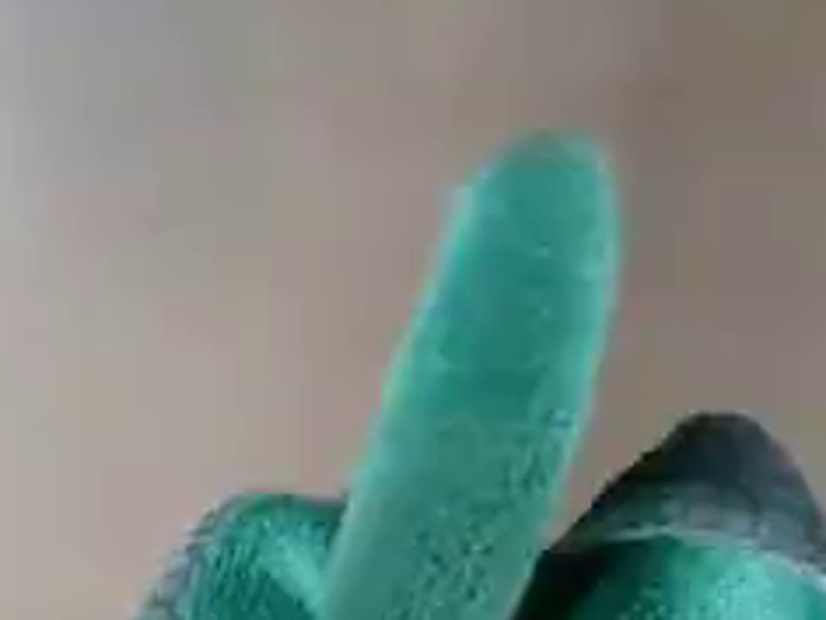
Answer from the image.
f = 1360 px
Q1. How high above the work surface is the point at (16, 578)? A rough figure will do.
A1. ~0 mm

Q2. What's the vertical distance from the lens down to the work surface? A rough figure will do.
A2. ~301 mm

